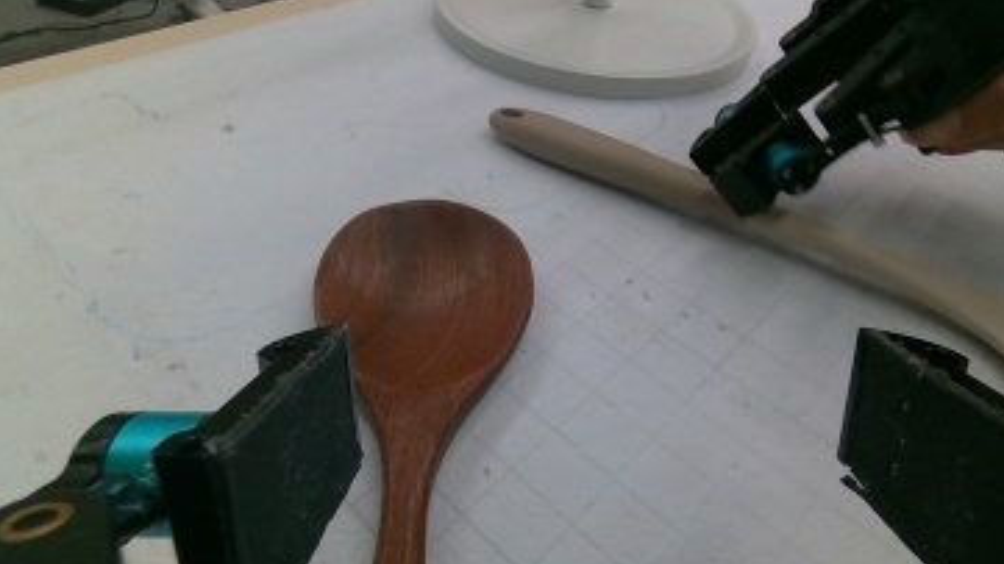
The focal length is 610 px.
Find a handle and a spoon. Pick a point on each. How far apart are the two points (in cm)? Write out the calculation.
Handle: at (557, 140), depth ≈ 27.5 cm
Spoon: at (424, 279), depth ≈ 21.9 cm
Gap across the image ≈ 8.4 cm
Depth gap = 27.5 - 21.9 = 5.6 cm
Distance = sqrt(gap across the image^2 + depth gap^2) = sqrt(8.4^2 + 5.6^2) = 10.1 cm
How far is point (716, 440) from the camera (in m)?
0.191
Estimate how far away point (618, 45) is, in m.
0.352
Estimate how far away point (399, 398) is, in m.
0.175
